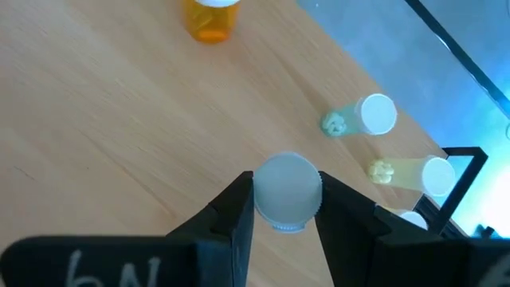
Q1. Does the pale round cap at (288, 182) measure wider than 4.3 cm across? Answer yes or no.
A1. no

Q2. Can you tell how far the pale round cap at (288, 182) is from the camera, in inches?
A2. 4

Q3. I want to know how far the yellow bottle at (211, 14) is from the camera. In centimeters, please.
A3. 18

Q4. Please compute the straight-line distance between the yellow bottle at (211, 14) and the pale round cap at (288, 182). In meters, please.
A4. 0.14

